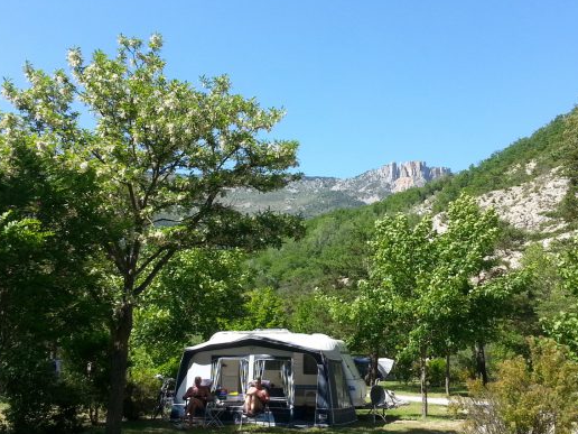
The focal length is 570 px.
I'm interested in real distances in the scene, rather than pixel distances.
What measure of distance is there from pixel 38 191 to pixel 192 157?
5796mm

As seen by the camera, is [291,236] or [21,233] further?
[291,236]

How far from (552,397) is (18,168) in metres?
7.21

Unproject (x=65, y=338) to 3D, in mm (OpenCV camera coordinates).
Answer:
(-2757, 1492, 7195)

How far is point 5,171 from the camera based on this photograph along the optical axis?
288 inches

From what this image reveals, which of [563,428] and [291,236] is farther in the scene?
[291,236]

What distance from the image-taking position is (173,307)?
22.9 m

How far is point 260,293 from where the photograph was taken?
43.5m

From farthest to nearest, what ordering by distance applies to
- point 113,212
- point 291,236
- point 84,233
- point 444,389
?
point 444,389 → point 291,236 → point 113,212 → point 84,233

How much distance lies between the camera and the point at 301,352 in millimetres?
16895

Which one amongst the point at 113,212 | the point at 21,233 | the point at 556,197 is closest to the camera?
the point at 21,233

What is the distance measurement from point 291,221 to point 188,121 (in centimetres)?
334

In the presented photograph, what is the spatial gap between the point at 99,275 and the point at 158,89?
4.35 m

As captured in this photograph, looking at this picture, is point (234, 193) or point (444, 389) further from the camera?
point (444, 389)

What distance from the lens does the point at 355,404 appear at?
61.8ft

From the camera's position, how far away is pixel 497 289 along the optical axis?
63.5ft

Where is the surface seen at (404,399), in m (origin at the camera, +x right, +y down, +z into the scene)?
(5.42, 8.52, 26.78)

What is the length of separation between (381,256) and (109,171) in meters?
11.5

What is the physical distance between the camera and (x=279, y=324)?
40.1 meters

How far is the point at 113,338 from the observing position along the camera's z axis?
13.0m

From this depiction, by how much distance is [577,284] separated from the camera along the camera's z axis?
8.76 meters

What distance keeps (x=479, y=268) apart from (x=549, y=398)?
44.3 ft

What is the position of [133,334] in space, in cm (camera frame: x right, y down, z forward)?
(-628, 476, 2353)
